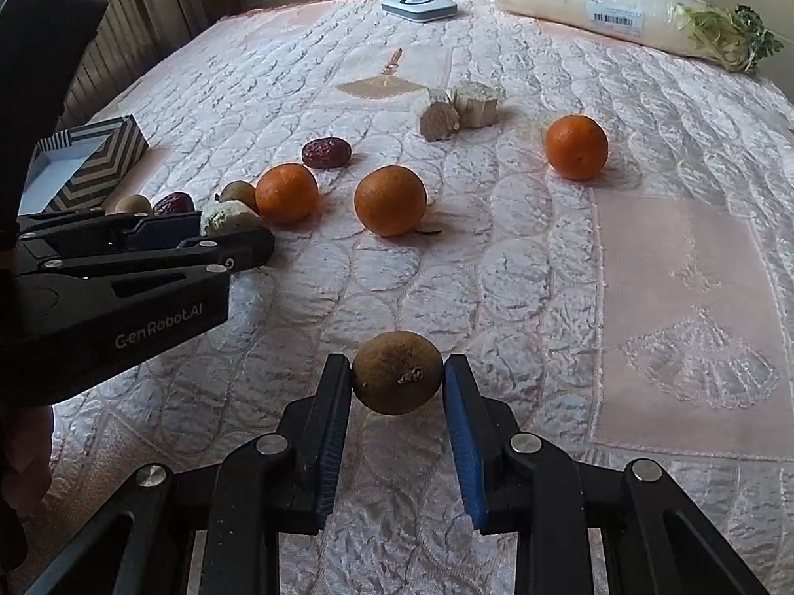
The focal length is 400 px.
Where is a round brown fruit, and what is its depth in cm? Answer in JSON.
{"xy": [241, 192], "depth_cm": 19.8}
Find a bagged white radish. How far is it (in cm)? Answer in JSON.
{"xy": [645, 15], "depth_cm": 27.4}
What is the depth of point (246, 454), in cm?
7.3
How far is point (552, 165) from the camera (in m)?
0.197
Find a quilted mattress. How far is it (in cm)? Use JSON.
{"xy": [700, 307], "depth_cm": 13.4}
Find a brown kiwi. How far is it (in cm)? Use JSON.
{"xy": [398, 369], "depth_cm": 11.2}
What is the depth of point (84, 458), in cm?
12.9
